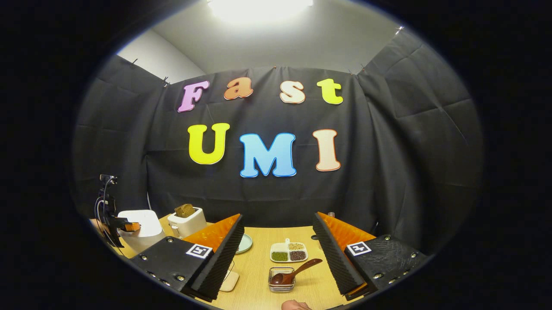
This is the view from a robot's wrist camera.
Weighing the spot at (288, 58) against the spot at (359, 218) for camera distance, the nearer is the spot at (359, 218).
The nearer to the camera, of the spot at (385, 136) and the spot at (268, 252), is the spot at (268, 252).
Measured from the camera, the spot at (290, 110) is 886 millimeters away.
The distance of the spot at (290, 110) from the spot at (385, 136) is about 668 millimeters.
